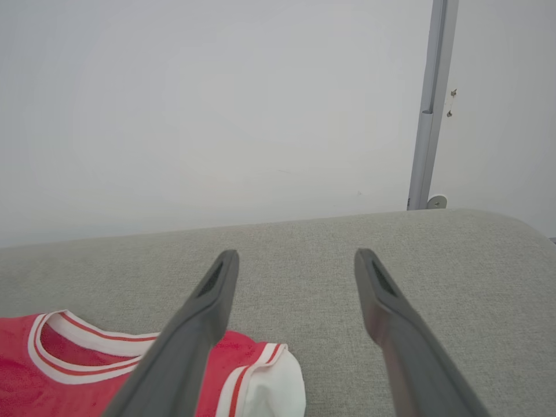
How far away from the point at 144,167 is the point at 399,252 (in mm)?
468

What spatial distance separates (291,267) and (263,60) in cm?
32.9

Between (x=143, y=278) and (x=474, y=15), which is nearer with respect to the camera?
(x=143, y=278)

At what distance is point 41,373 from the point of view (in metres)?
0.24

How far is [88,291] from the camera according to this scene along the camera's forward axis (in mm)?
354

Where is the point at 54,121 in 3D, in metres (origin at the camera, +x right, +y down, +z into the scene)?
(-0.390, -0.153, 0.506)

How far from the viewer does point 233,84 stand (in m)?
0.47

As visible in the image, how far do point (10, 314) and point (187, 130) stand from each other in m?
0.35

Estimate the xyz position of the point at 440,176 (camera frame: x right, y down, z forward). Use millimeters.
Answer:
(360, -70, 616)

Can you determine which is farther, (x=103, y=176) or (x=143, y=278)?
(x=103, y=176)

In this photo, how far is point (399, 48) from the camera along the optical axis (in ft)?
1.45

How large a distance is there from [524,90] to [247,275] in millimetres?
625

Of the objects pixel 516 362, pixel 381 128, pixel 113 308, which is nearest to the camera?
pixel 516 362

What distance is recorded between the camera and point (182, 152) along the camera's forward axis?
1.755ft

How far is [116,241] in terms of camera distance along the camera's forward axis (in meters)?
0.45

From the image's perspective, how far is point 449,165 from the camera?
0.60 metres

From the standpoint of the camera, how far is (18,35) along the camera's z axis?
0.43 metres
